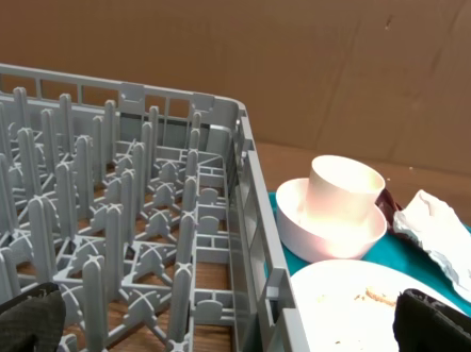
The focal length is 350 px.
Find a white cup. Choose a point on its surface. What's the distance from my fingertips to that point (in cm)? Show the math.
Where the fingertips would meet: pixel (227, 303), depth: about 9.5 cm
White cup: pixel (344, 189), depth: about 32.6 cm
Forward = object depth - fingertip depth = 32.6 - 9.5 = 23.1 cm
Right of the fingertips: about 10.8 cm
Down from the fingertips: about -2.5 cm
Total distance = sqrt(forward^2 + right^2 + down^2) = sqrt(23.1^2 + 10.8^2 + (-2.5)^2) = 25.6 cm
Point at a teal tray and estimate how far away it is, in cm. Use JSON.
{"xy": [390, 253], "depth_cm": 39.6}
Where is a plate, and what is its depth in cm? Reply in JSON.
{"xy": [347, 319], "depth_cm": 29.6}
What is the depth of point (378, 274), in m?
0.337
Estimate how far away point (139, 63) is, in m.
0.558
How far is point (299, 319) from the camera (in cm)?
17.6
